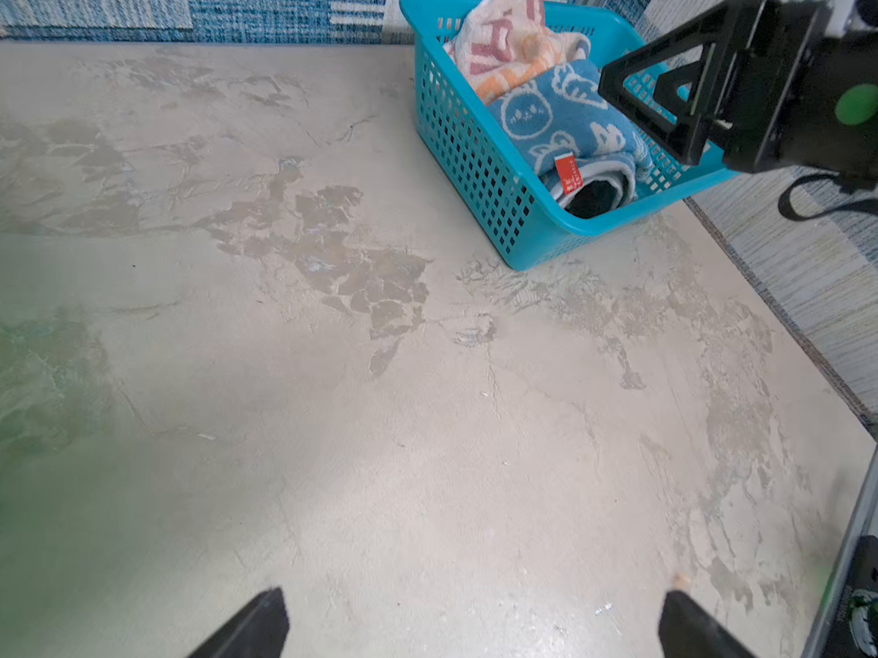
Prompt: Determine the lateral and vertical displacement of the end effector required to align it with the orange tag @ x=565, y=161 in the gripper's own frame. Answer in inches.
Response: right by 3.1in and up by 2.6in

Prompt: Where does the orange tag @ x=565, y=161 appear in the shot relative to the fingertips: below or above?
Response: above

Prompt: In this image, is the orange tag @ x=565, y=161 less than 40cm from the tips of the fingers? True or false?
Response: true

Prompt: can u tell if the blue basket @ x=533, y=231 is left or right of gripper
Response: right

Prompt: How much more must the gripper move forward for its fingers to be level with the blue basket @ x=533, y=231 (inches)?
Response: 10.7in

